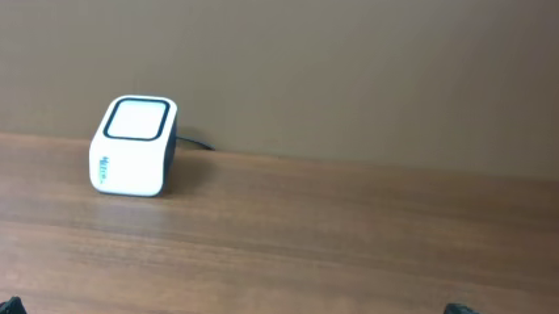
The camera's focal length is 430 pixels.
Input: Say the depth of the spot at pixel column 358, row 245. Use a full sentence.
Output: In this image, the depth of the spot at pixel column 358, row 245 is roughly 17.8 in.
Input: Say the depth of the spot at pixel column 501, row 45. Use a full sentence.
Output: In this image, the depth of the spot at pixel column 501, row 45 is roughly 22.6 in.
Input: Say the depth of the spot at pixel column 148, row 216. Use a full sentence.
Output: In this image, the depth of the spot at pixel column 148, row 216 is roughly 18.1 in.
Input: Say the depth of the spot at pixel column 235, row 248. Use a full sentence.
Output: In this image, the depth of the spot at pixel column 235, row 248 is roughly 16.7 in.
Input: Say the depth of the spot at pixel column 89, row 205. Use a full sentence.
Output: In this image, the depth of the spot at pixel column 89, row 205 is roughly 18.4 in.
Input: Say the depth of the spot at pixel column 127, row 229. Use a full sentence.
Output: In this image, the depth of the spot at pixel column 127, row 229 is roughly 17.1 in.
